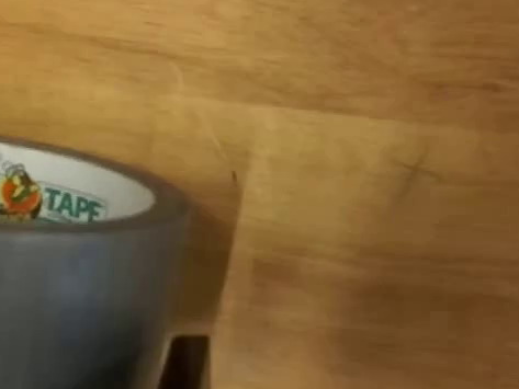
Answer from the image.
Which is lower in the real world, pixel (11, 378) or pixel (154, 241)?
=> Pixel (154, 241).
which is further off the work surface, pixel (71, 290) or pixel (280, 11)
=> Pixel (71, 290).
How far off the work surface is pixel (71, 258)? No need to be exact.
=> 7 cm.
